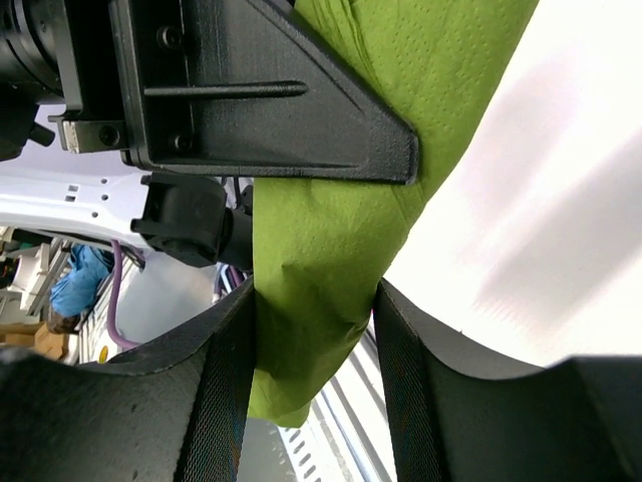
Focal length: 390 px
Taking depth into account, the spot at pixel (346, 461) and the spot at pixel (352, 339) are 9.0 inches apart.
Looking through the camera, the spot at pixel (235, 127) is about 4.7 inches away.
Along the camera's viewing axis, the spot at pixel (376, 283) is 5.1 inches out.
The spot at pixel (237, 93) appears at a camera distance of 4.4 inches.
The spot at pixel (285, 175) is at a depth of 4.4 inches.
